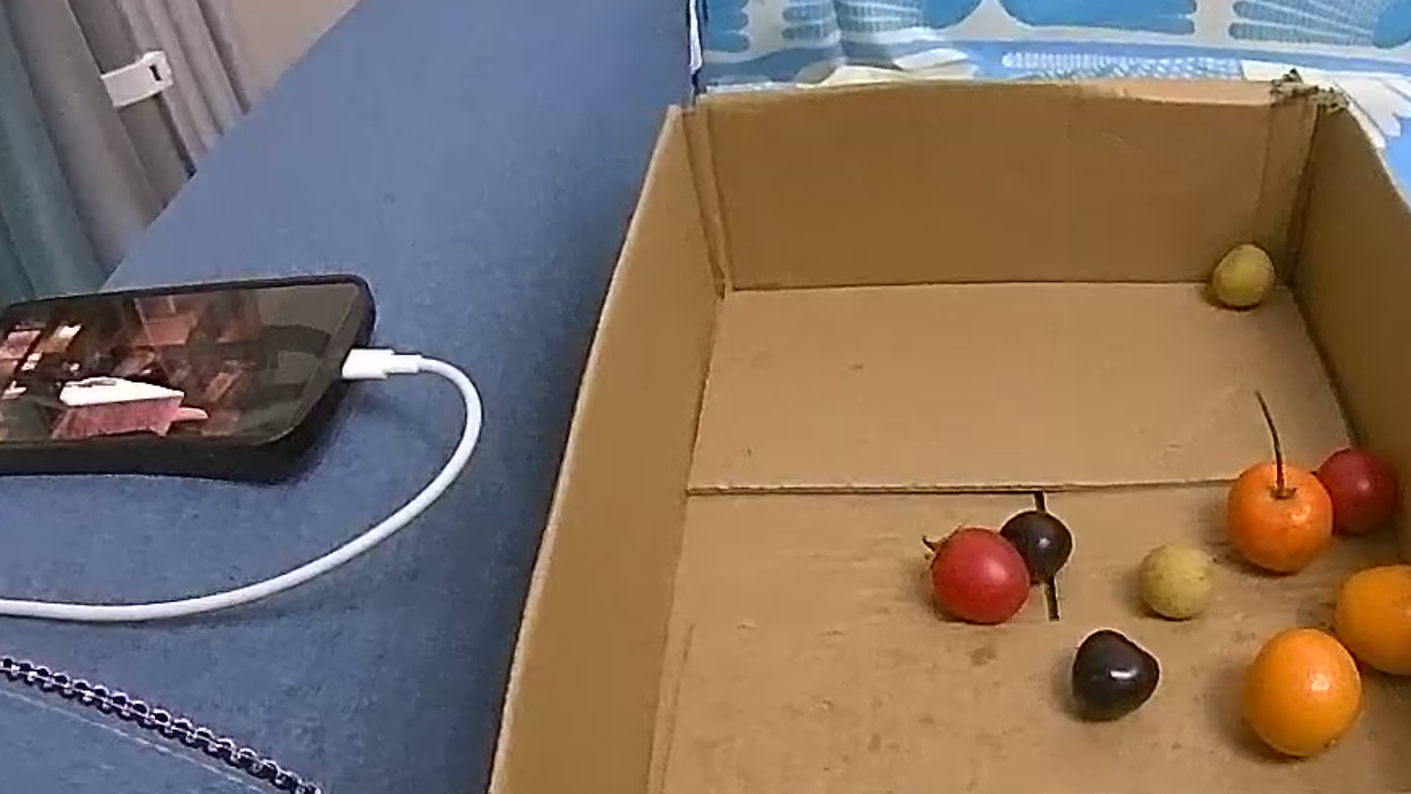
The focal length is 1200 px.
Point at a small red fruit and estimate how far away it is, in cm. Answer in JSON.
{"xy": [977, 578], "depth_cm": 39.6}
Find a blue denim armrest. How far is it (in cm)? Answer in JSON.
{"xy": [456, 147], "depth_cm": 44.0}
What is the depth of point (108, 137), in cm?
72.0
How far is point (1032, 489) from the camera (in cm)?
44.6
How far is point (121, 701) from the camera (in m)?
0.255
